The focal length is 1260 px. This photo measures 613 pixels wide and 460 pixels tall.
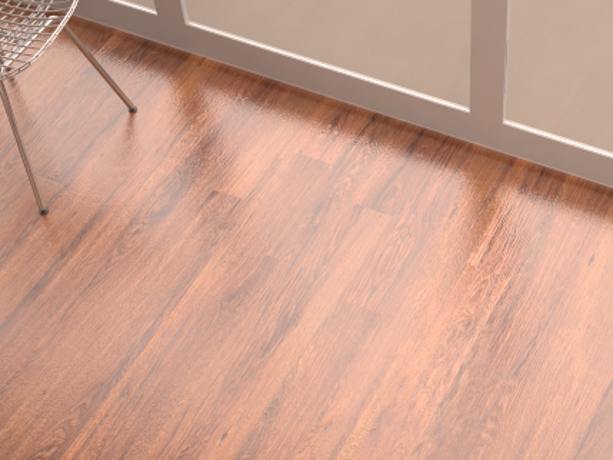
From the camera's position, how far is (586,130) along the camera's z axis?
11.0 feet

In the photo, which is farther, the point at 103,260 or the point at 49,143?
the point at 49,143

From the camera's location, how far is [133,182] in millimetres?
3614

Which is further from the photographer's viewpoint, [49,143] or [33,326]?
[49,143]

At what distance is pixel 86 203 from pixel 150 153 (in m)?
0.24

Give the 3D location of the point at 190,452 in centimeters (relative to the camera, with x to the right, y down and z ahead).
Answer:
(-27, 53, 300)

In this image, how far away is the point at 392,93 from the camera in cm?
361

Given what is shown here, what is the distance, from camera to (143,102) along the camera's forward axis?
383 cm

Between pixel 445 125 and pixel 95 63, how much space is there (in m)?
0.99

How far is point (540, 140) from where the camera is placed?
3440mm

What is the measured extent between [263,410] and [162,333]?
0.36 metres

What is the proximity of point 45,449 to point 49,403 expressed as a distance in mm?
132

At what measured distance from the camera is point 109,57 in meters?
3.98

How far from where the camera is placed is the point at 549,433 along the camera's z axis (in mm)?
2934

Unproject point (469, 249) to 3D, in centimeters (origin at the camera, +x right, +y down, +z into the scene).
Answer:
(43, 5, 334)

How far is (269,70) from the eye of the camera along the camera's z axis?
12.5 ft

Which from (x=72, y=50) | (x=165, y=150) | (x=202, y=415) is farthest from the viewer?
(x=72, y=50)

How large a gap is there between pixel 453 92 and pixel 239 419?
110 centimetres

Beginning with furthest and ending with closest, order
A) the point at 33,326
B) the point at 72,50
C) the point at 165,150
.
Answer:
1. the point at 72,50
2. the point at 165,150
3. the point at 33,326

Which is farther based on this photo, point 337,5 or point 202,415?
point 337,5

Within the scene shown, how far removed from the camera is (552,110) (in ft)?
11.0

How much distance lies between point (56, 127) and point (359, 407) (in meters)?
1.34

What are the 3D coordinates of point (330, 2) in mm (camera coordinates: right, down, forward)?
(70, -612, 3495)
